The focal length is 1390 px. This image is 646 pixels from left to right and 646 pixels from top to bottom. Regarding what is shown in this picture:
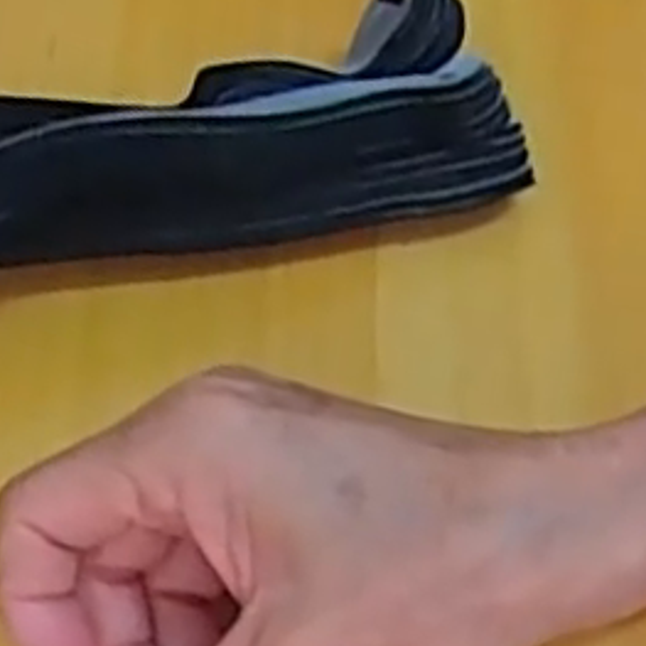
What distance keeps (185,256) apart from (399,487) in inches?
4.59

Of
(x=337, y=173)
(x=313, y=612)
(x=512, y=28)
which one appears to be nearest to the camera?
(x=313, y=612)

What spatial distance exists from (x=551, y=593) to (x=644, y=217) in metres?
0.16

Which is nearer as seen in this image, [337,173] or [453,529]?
[453,529]

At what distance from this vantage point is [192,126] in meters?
0.33

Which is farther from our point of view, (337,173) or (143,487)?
(337,173)

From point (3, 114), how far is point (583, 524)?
182mm

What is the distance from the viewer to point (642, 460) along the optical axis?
0.26 metres

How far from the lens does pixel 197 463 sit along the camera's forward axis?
0.830ft

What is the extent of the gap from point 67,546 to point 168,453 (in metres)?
0.03

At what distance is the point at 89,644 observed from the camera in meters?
0.27

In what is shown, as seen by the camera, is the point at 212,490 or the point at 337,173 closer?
the point at 212,490

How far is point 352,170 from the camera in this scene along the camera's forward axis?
0.35m

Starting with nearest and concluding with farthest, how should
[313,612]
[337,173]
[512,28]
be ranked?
[313,612]
[337,173]
[512,28]

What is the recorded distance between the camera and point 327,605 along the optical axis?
247 mm

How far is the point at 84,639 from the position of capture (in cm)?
27.3

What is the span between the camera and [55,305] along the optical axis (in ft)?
1.16

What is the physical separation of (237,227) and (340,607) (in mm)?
125

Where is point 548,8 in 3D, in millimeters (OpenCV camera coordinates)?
(64, -90, 413)

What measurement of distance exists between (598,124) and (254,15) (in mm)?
105

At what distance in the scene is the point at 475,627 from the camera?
249 millimetres

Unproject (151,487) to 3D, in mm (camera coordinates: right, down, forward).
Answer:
(-32, 31, 256)

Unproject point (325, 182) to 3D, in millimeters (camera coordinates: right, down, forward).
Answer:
(0, -34, 347)
